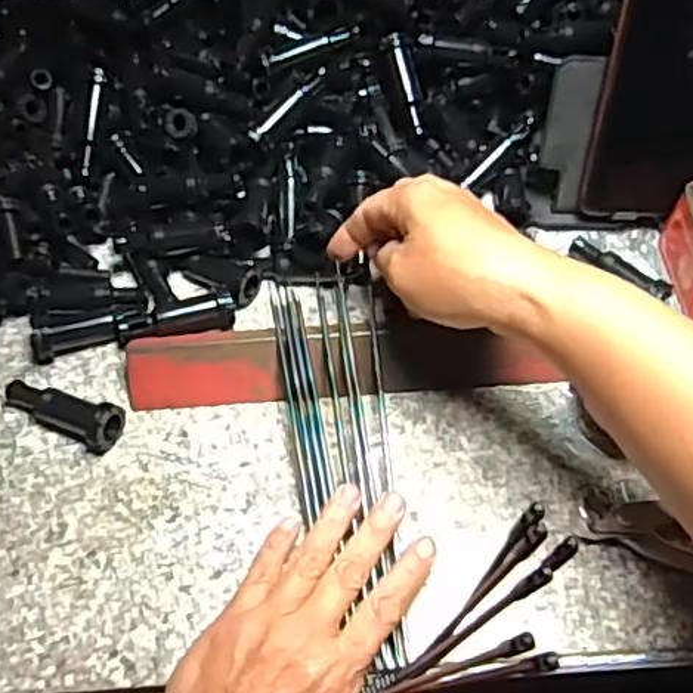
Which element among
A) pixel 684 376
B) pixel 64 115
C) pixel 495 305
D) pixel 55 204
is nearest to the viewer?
pixel 684 376

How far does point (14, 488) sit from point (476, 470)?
248 millimetres

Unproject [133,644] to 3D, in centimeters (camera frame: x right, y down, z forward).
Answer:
(-10.2, 14.3, 39.0)

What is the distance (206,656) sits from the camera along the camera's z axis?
0.37 meters

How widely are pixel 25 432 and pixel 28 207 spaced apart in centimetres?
14.1

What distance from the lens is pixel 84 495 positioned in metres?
0.43

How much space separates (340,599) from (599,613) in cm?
13.2

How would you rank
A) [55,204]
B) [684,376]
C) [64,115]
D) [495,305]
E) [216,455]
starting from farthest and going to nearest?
[64,115] > [55,204] > [216,455] > [495,305] > [684,376]

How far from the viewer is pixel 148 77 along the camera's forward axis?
1.809 ft

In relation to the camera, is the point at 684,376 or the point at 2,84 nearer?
the point at 684,376

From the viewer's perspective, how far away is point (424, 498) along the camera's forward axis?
43.9 cm

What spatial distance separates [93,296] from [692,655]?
0.38 meters

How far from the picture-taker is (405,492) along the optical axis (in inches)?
17.28

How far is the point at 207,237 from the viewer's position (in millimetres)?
508

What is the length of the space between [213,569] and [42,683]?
93 mm

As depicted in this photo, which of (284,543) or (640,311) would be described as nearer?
(640,311)

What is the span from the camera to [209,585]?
0.41 m

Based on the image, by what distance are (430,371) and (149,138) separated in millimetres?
236

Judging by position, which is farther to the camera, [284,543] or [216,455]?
[216,455]

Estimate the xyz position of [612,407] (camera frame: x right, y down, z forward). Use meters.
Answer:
(0.110, 0.025, 0.344)

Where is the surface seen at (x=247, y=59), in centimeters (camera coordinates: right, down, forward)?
(-6.3, -18.1, 53.4)

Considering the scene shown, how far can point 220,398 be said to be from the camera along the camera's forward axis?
468 mm

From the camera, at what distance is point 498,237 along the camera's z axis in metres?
0.39
